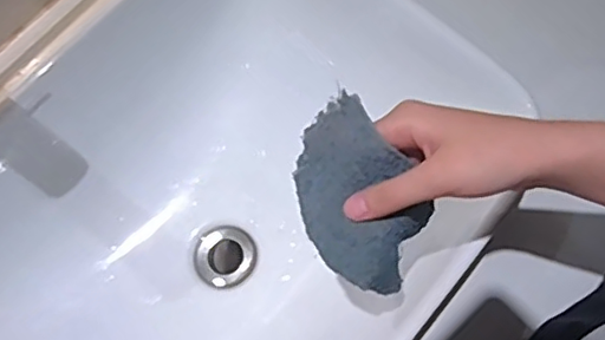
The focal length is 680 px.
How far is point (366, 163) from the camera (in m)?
0.366
